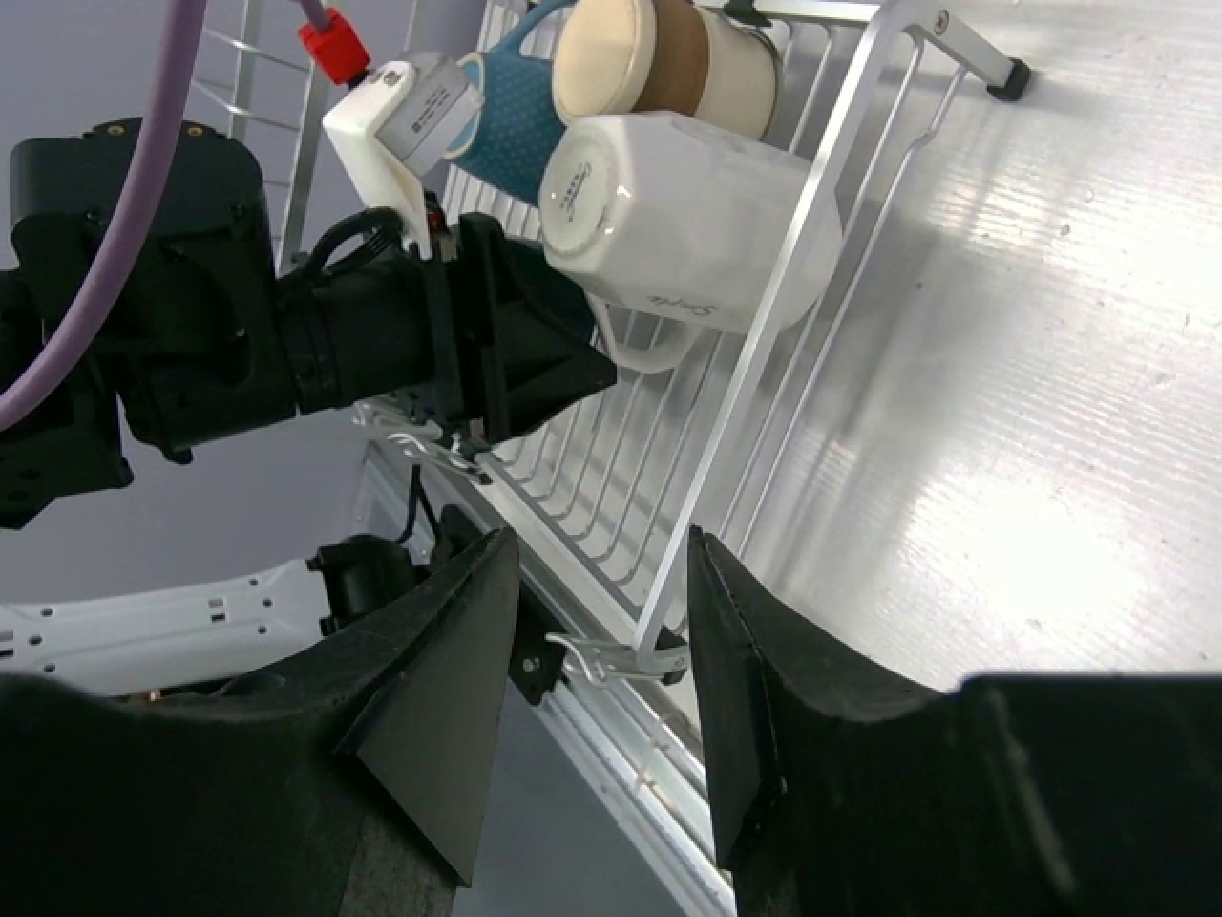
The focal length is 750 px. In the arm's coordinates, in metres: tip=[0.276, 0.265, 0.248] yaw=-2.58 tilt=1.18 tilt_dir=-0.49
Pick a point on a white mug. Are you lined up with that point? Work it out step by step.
White mug: at (663, 209)
Spot straight below the gripper: (1066, 520)
Offset right in the image ≈ -0.075 m
Offset up in the image ≈ 0.111 m
Image right, in the arm's axes = (cos(yaw), sin(yaw)) = (cos(-2.58), sin(-2.58)) = (-0.846, -0.533)
Image up, in the arm's axes = (-sin(yaw), cos(yaw)) = (0.533, -0.846)
Move = offset right × image right + offset up × image up = -0.075 × (-0.846, -0.533) + 0.111 × (0.533, -0.846) = (0.123, -0.054) m
Goal = tip + move = (0.276, 0.265) + (0.123, -0.054) = (0.399, 0.211) m
Distance to move = √(0.123² + (-0.054)²) = 0.134 m
Lined up (within 0.02 m)? 0.134 ≥ 0.02, so no
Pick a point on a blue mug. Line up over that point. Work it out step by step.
Blue mug: at (506, 144)
Spot straight below the gripper: (1066, 520)
Offset right in the image ≈ -0.197 m
Offset up in the image ≈ 0.182 m
Image right, in the arm's axes = (cos(yaw), sin(yaw)) = (cos(-2.58), sin(-2.58)) = (-0.846, -0.533)
Image up, in the arm's axes = (-sin(yaw), cos(yaw)) = (0.533, -0.846)
Move = offset right × image right + offset up × image up = -0.197 × (-0.846, -0.533) + 0.182 × (0.533, -0.846) = (0.264, -0.049) m
Goal = tip + move = (0.276, 0.265) + (0.264, -0.049) = (0.540, 0.216) m
Distance to move = √(0.264² + (-0.049)²) = 0.269 m
Lined up before moving (within 0.02 m)? 0.269 ≥ 0.02, so no
